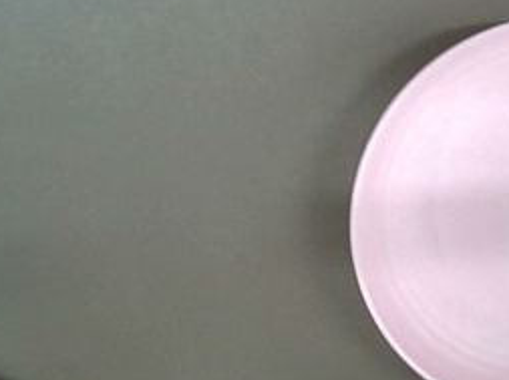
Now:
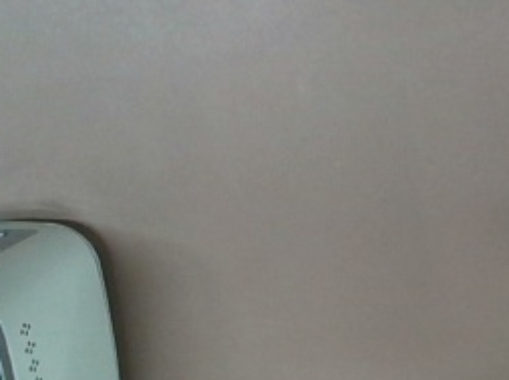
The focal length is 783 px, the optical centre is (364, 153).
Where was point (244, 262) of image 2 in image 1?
out of view
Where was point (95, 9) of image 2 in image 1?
[23, 46]
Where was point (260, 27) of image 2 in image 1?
[298, 84]
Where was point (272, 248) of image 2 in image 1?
out of view
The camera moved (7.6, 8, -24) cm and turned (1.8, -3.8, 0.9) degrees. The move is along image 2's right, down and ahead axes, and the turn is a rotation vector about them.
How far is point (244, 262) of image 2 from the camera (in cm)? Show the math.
Match in image 1: out of view, so can't triangulate
Depth ≈ 65.8 cm
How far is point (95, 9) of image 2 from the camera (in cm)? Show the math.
Match in image 1: (23, 46)
Lens distortion: small
Corrected for the turn = (23, 46) rotated by (-1.8, 3.8, -0.9) degrees = (83, 78)
Disparity in y = 78 - 9 = 69 px
Pixels from centre = 78 - 153 = -75 px
Depth = (focal length × move down - pixels from centre × move ahead) / disparity = (783 × 8 - (-75) × (-24)) / 69 = (6264 - 1800) / 69 = 4464 / 69 = 64.7 cm
